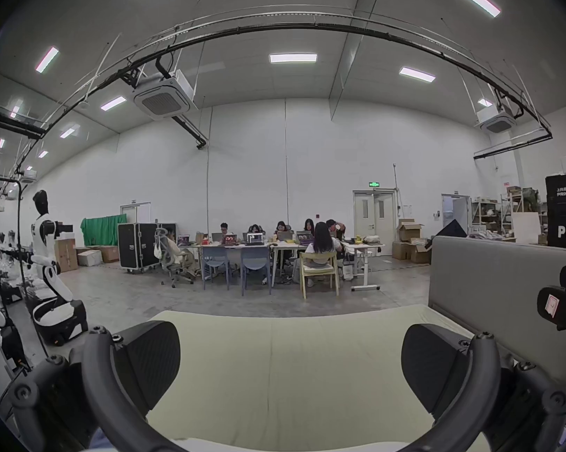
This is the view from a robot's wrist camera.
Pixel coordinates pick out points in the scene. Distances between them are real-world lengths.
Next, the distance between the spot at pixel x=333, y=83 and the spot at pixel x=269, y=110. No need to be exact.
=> about 2.3 m
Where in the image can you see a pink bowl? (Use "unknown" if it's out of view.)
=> unknown
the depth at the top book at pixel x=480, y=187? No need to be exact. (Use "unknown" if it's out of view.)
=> unknown
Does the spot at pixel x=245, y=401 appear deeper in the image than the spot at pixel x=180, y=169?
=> no
